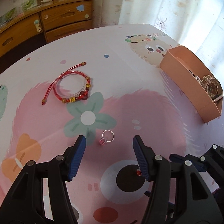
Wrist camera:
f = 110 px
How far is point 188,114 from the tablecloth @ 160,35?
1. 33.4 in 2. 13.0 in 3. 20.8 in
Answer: 2. 13.0 in
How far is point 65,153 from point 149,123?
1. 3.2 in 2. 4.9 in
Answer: 2. 4.9 in
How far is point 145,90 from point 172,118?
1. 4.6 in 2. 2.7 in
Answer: 2. 2.7 in
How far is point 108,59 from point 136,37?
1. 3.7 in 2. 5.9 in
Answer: 2. 5.9 in
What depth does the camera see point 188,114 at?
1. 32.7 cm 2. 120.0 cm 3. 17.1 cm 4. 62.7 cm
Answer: 3. 17.1 cm
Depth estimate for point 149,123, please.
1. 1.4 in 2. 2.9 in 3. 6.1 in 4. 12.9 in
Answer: 3. 6.1 in
